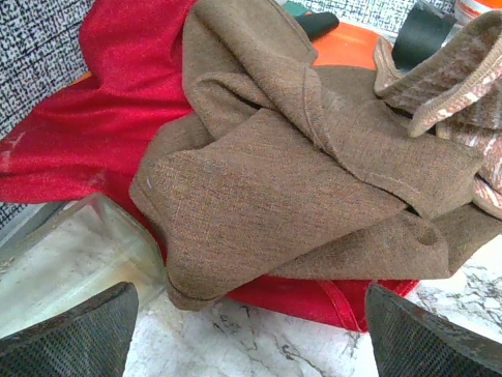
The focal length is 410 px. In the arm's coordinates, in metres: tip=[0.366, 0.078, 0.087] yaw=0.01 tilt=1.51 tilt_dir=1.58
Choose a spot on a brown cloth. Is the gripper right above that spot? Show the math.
Brown cloth: pixel (291, 176)
Going straight down, the gripper lands at: (233, 368)
Error right in the picture ≈ 0.028 m
Error up in the picture ≈ 0.082 m
Picture right, in the arm's axes = (cos(yaw), sin(yaw)) = (cos(0.01), sin(0.01)) = (1.000, 0.010)
Picture up, in the arm's axes = (-sin(yaw), cos(yaw)) = (-0.010, 1.000)
Move = error right × picture right + error up × picture up = 0.028 × (1.000, 0.010) + 0.082 × (-0.010, 1.000) = (0.027, 0.082) m
Goal = tip + move = (0.366, 0.078) + (0.027, 0.082) = (0.393, 0.160) m
Distance to move = √(0.027² + 0.082²) = 0.086 m
Lined up (within 0.02 m)? 0.086 ≥ 0.02, so no
